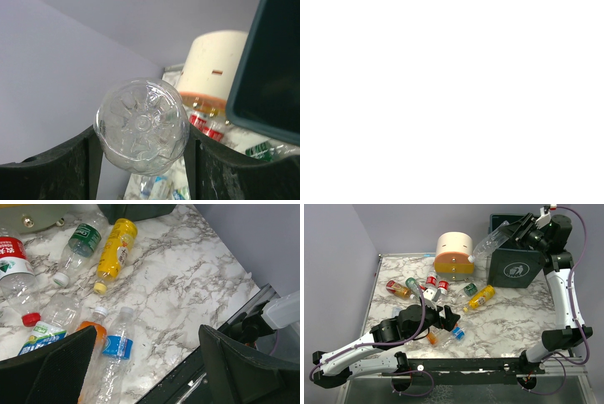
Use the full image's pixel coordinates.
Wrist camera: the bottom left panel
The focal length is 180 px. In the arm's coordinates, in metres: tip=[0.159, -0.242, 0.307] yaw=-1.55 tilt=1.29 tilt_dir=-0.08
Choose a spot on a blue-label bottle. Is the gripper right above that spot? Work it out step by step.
Blue-label bottle: pixel (117, 345)
Going straight down, the gripper lands at: (109, 361)
Gap right in the picture ≈ 0.010 m
Gap up in the picture ≈ 0.029 m
Picture right, in the arm's axes = (cos(yaw), sin(yaw)) = (cos(-1.55), sin(-1.55)) = (0.021, -1.000)
Picture up, in the arm's axes = (-sin(yaw), cos(yaw)) = (1.000, 0.021)
Move = gap right × picture right + gap up × picture up = 0.010 × (0.021, -1.000) + 0.029 × (1.000, 0.021) = (0.029, -0.009) m
Target = tip + move = (0.159, -0.242) + (0.029, -0.009) = (0.188, -0.251) m
Distance to move = √(0.029² + (-0.009)²) = 0.030 m
Lined up (within 0.02 m)? 0.030 ≥ 0.02, so no
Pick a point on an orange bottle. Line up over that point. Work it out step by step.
Orange bottle: pixel (101, 332)
Going straight down, the gripper lands at: (109, 361)
Gap right in the picture ≈ -0.025 m
Gap up in the picture ≈ 0.056 m
Picture right, in the arm's axes = (cos(yaw), sin(yaw)) = (cos(-1.55), sin(-1.55)) = (0.021, -1.000)
Picture up, in the arm's axes = (-sin(yaw), cos(yaw)) = (1.000, 0.021)
Move = gap right × picture right + gap up × picture up = -0.025 × (0.021, -1.000) + 0.056 × (1.000, 0.021) = (0.055, 0.026) m
Target = tip + move = (0.159, -0.242) + (0.055, 0.026) = (0.214, -0.216) m
Distance to move = √(0.055² + 0.026²) = 0.061 m
Lined up before moving (within 0.02 m)? 0.061 ≥ 0.02, so no
